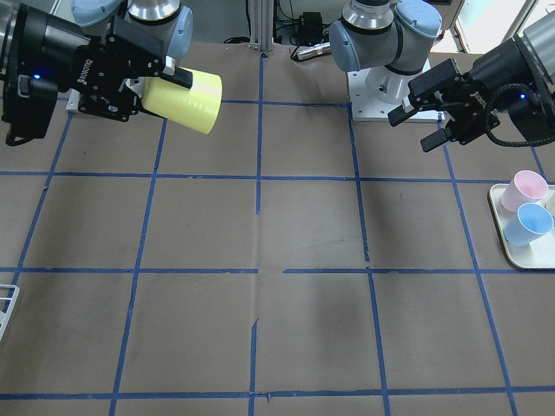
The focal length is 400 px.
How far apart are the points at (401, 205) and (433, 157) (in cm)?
18.3
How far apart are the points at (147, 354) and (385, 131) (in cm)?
76.8
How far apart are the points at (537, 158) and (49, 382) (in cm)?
120.2
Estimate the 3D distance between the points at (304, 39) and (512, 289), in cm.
174.6
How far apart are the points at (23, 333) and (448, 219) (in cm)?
92.1
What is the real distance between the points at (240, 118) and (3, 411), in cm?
77.9
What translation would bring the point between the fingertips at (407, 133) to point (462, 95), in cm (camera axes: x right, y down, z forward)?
4.7, -3.3, -7.3
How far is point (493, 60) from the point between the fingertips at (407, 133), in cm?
14.0
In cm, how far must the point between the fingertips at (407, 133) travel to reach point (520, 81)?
15.3
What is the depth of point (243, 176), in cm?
97.0
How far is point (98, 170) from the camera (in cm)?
95.3
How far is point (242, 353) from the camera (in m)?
0.768
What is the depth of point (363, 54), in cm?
92.2
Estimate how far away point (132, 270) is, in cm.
83.8
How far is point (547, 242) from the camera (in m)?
0.914
